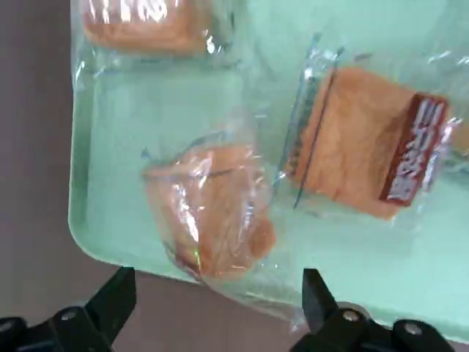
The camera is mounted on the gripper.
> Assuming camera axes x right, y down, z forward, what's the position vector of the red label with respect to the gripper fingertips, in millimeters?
(112, -88, -3)
